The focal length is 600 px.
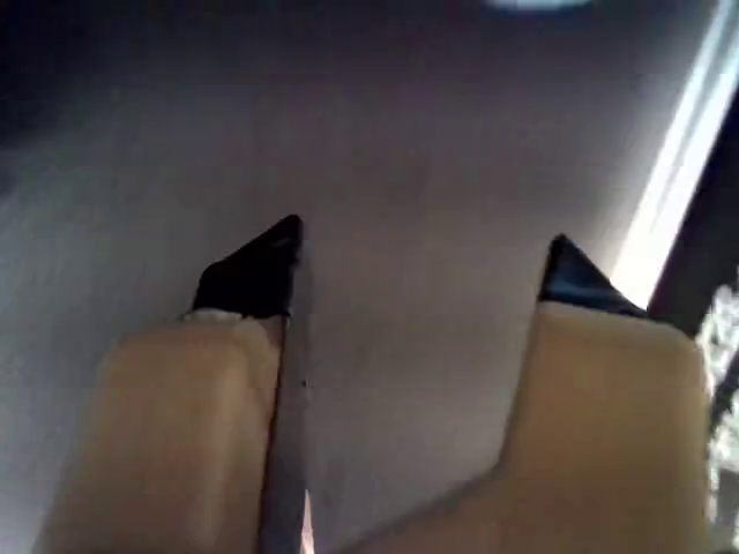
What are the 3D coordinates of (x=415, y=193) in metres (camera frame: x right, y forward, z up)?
(0.016, 0.263, 0.046)

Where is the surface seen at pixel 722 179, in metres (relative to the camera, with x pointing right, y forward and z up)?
(0.251, 0.435, 0.088)

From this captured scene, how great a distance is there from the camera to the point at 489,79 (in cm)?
26.0

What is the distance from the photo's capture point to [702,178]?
441 millimetres

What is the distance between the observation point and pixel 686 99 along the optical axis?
1.244ft

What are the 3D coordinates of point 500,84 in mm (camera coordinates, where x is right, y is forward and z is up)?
(54, 267, 96)

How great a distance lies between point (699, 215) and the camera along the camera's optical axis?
455 millimetres

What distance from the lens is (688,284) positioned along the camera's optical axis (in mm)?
477

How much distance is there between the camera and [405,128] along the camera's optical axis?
243 mm

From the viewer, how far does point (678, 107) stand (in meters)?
0.38

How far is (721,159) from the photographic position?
43.0 cm

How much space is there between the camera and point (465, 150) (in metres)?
0.27
